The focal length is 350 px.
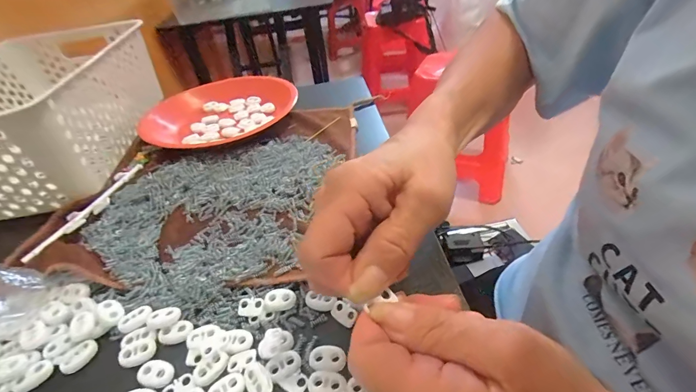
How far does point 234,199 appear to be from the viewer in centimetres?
34.0

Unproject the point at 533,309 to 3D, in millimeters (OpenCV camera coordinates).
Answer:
(157, 96, 300)

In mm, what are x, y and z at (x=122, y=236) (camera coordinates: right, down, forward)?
(-200, 36, 314)

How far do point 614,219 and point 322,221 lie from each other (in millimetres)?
180

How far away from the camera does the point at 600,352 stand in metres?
0.243

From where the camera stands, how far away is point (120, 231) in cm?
32.0

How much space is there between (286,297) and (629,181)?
0.726 ft

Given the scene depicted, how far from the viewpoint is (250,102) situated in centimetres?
50.6

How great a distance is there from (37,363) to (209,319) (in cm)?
11.3

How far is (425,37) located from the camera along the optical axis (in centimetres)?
212.5

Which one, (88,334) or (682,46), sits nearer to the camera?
(682,46)

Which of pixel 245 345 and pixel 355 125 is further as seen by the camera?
pixel 355 125

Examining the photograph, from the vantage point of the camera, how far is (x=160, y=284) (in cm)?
26.7

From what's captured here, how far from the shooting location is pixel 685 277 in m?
0.177

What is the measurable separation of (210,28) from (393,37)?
1.182 metres

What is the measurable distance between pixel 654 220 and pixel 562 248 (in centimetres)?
12.9

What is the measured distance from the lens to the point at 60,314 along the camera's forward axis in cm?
25.8

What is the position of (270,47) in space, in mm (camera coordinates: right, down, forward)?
(-319, -608, 1452)

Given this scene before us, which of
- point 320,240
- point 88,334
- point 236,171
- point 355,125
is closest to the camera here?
point 320,240

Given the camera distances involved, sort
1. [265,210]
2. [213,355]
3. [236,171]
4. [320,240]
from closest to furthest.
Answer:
1. [320,240]
2. [213,355]
3. [265,210]
4. [236,171]

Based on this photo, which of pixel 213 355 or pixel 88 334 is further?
pixel 88 334

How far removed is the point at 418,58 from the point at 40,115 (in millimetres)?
2116

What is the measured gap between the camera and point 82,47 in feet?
2.053
